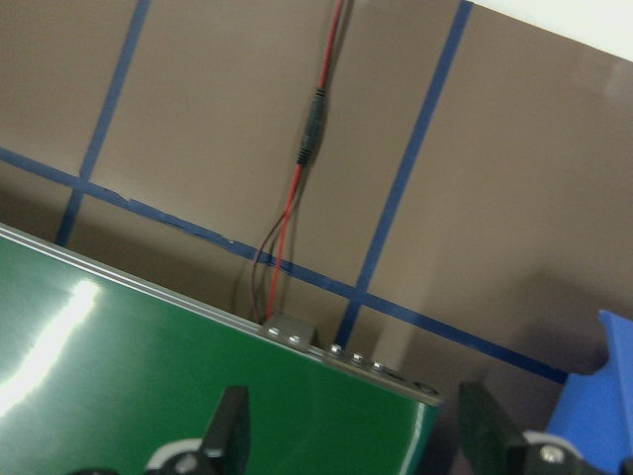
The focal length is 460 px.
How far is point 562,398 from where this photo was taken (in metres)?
0.344

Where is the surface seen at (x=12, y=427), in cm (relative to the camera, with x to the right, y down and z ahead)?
(-20.5, 12.7, 30.5)

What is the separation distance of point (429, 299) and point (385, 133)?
13.2 centimetres

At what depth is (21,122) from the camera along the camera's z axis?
0.373 m

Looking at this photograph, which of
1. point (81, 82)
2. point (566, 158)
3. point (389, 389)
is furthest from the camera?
point (81, 82)

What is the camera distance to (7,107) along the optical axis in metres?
0.373

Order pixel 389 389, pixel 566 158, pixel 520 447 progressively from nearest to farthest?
pixel 520 447 → pixel 389 389 → pixel 566 158

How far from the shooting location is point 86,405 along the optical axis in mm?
301

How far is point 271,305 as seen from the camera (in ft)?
1.189

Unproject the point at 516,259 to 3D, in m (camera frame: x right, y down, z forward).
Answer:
(0.150, 0.017, 0.349)

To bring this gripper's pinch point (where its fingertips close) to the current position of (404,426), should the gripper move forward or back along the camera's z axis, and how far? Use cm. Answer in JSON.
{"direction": "forward", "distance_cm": 12.6}

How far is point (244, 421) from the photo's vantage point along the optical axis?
140 mm

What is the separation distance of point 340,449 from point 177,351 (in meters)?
0.121

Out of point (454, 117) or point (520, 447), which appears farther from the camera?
point (454, 117)

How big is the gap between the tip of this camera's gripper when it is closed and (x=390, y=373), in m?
0.152

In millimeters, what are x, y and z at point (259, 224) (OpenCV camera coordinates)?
(-46, -11, 362)

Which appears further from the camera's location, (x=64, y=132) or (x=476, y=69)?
(x=64, y=132)

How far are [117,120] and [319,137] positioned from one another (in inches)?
6.42

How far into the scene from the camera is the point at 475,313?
35.2 centimetres

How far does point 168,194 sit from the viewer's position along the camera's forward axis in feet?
1.202

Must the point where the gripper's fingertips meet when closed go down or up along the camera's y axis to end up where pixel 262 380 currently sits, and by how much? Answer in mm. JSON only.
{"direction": "down", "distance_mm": 33}

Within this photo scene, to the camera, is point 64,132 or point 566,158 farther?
point 64,132

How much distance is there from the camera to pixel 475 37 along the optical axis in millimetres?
346

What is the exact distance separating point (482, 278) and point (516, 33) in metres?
0.186

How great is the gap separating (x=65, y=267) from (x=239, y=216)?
4.96 inches

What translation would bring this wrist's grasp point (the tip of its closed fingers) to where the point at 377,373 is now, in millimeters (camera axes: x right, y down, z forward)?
(25, 28, 131)

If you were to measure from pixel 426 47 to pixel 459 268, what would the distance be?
170 mm
